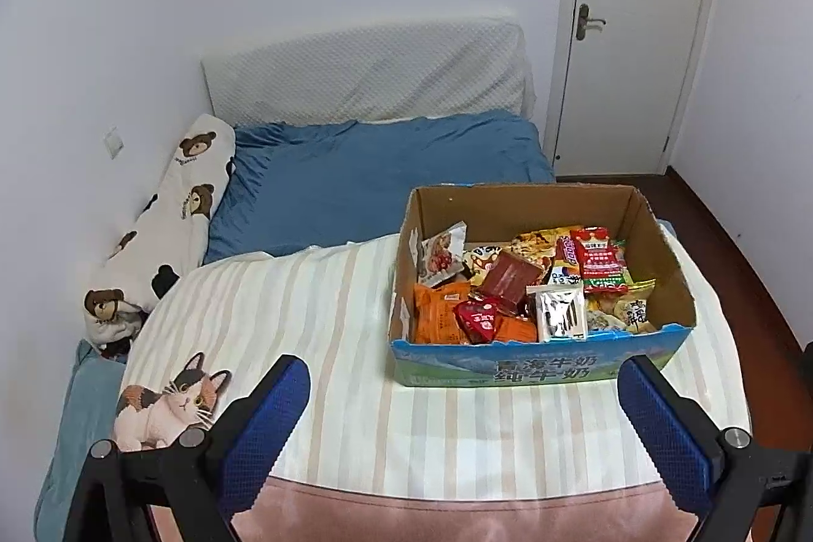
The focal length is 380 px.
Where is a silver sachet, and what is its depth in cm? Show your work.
Location: (559, 312)
Endpoints: (534, 315), (586, 310)
Size in the image = √((586 - 534)² + (315 - 310)²) = 52 px
True size ≈ 6.0 cm
Depth = focal length × true size / size in the image = 380 × 6.0 / 52 = 43.8 cm
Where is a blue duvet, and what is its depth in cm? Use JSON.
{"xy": [373, 180], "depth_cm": 122.0}
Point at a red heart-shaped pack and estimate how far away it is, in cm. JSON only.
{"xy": [477, 319], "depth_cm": 40.6}
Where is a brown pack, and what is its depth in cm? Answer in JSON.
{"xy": [512, 272], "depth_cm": 46.1}
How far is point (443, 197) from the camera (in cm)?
51.0
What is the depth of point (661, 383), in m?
0.088
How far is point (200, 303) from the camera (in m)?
0.468
